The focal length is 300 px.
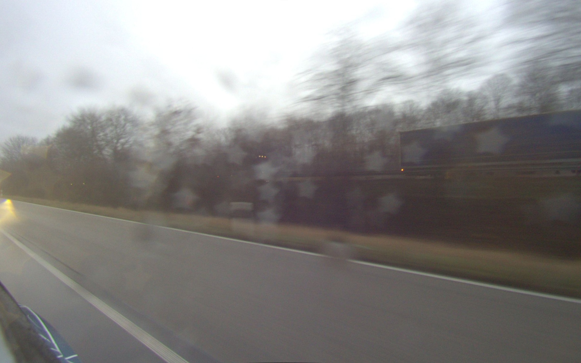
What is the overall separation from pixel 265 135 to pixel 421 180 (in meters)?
10.2

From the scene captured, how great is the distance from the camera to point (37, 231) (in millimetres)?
10331

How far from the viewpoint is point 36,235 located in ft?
31.6

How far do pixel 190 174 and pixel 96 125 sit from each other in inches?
1095

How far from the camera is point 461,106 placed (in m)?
13.0

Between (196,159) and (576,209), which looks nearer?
(576,209)

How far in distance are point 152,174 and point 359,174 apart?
660 inches

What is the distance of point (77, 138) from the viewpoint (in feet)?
130

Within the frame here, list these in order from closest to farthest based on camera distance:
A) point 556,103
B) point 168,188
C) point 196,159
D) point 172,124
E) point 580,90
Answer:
1. point 580,90
2. point 556,103
3. point 196,159
4. point 168,188
5. point 172,124

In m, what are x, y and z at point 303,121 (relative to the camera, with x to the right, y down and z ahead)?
(0.93, -3.06, 16.07)

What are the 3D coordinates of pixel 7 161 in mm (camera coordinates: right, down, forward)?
(-72132, -4880, 78099)

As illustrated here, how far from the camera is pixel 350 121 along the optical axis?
16742mm

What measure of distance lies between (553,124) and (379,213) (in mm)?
5410

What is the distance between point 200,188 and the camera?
1699cm

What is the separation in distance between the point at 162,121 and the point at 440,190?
800 inches

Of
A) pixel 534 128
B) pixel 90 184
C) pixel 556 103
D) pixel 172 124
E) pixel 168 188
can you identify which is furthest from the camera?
pixel 90 184

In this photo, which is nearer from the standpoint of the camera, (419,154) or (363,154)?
(419,154)

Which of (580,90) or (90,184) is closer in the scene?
(580,90)

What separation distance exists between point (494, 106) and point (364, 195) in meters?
4.99

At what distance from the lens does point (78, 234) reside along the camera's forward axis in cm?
951

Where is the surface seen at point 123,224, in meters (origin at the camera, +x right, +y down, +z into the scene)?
(-6.38, 1.69, 11.83)

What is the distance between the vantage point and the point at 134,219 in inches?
522

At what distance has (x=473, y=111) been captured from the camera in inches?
434
